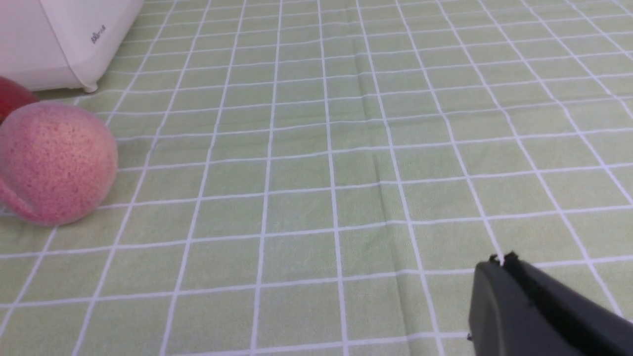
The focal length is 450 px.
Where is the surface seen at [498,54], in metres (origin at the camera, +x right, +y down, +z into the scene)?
(0.167, -0.127, 0.435)

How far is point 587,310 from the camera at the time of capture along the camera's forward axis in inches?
3.47

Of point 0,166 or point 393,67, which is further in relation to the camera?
point 393,67

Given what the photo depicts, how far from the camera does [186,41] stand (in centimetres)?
51.2

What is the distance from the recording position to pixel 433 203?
0.979ft

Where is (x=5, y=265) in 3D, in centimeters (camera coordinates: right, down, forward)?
(-20.6, 5.1, 28.9)

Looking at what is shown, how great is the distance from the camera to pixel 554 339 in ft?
0.267

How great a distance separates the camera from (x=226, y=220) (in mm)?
302

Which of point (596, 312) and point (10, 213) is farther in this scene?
point (10, 213)

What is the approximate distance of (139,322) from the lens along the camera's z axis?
0.823 feet

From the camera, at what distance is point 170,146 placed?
369mm

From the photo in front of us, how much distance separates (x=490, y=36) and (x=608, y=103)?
0.143m

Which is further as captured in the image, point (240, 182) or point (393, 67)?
point (393, 67)

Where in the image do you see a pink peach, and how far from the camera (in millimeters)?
(54,162), 273 millimeters

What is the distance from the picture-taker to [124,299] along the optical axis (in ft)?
0.861

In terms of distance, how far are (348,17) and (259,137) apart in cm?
23.7

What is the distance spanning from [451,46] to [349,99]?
0.446 ft

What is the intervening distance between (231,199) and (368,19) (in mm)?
306
